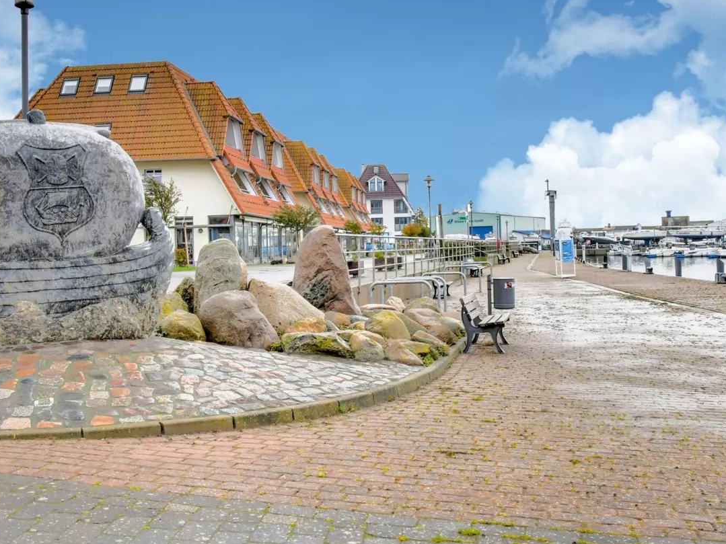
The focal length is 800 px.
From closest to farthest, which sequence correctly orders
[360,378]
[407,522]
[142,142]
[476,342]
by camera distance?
1. [407,522]
2. [360,378]
3. [476,342]
4. [142,142]

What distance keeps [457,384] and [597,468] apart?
3569 mm

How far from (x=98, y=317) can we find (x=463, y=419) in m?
3.57

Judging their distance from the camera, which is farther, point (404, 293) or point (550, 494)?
point (404, 293)

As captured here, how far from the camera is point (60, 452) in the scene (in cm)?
550

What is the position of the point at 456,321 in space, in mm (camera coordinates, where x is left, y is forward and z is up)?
(-1501, 12875, -796)

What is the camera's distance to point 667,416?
23.2ft

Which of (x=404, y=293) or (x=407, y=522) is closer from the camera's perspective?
(x=407, y=522)

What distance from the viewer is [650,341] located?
13.0 m

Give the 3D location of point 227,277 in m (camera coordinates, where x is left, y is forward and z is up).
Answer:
(1.87, 11.01, -0.07)

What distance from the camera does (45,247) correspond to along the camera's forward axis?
25.1ft

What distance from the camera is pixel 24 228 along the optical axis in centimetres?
763

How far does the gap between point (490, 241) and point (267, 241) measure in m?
25.2

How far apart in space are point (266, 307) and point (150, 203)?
82.1 feet

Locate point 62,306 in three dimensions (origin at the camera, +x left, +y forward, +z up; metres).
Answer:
(2.84, 7.55, -0.32)

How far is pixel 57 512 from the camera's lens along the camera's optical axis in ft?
14.0

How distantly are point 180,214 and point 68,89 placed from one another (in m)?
9.44

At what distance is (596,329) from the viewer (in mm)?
14945

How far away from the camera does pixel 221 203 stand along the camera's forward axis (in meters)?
37.9

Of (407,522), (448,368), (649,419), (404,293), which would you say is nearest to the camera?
(407,522)

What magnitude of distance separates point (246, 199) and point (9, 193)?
32098mm

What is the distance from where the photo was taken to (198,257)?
38.2ft

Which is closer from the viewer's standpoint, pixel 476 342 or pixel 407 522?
pixel 407 522
